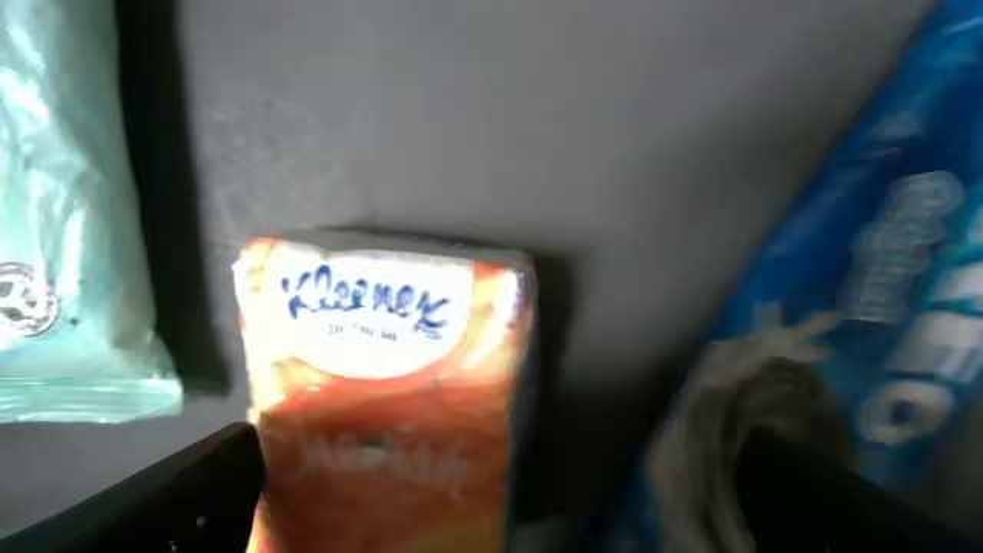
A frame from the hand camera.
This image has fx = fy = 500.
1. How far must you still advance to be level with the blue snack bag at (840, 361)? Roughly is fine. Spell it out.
fifteen millimetres
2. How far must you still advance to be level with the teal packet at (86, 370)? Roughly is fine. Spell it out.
nine millimetres
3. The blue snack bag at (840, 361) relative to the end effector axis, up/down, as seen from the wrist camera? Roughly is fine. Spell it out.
up eleven millimetres
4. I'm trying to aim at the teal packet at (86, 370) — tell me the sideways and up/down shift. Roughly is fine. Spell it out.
left eighty millimetres, up twelve millimetres
